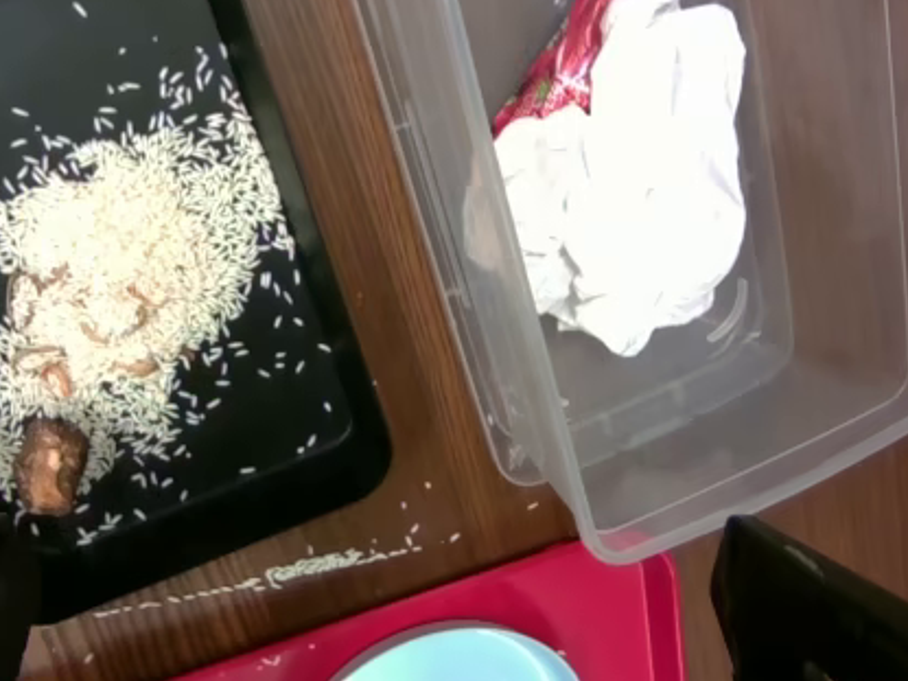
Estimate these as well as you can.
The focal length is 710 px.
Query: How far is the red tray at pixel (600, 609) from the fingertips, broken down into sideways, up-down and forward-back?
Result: right 13.7 cm, down 28.3 cm and forward 23.1 cm
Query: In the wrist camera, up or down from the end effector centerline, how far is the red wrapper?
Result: up 1.8 cm
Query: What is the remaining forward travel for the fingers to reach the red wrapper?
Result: about 25.4 cm
